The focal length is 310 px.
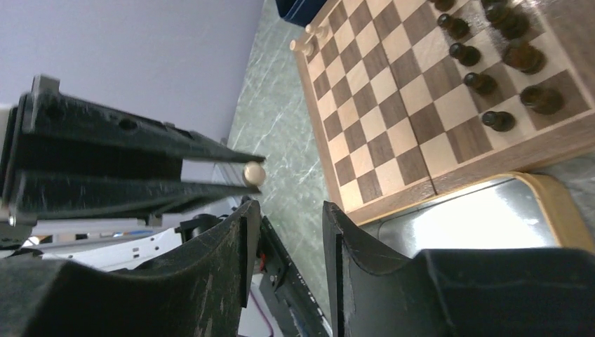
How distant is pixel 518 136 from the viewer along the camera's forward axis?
21.8 cm

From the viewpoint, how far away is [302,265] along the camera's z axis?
0.480 metres

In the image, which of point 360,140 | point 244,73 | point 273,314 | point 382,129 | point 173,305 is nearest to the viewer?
point 173,305

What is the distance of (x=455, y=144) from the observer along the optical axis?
0.842 feet

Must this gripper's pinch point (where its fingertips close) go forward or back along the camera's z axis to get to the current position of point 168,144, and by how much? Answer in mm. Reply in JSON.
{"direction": "forward", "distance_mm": 28}

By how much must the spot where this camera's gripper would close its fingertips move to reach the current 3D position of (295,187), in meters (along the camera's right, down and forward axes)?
(-0.007, 0.014, 0.351)

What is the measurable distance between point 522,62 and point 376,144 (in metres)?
0.152

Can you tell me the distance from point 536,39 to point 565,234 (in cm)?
13.3

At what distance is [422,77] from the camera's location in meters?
0.282

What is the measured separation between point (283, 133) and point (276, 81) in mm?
100

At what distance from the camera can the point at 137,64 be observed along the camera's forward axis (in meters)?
0.582

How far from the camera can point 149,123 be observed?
0.180 m

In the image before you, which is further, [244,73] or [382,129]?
[244,73]

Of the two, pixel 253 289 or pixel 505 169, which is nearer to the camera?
pixel 505 169

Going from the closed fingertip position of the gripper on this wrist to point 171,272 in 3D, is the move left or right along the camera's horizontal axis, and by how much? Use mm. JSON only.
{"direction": "left", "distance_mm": 18}

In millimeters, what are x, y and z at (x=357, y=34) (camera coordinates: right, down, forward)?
(63, -153, 351)

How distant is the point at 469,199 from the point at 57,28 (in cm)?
65.2

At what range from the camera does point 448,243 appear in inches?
11.07

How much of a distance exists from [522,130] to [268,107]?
17.02 inches

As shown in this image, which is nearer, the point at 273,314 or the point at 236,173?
the point at 273,314

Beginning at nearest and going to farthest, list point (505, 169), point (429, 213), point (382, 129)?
point (505, 169) < point (429, 213) < point (382, 129)

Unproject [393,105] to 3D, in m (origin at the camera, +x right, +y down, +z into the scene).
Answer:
(0.092, -0.063, 0.310)

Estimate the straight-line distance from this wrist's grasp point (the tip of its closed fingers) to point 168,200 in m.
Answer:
0.078

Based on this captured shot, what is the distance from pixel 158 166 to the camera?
0.623 feet

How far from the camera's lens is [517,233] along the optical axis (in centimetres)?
23.6

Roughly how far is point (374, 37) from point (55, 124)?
0.971 feet

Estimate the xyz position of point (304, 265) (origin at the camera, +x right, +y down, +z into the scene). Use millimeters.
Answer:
(2, 154, 475)
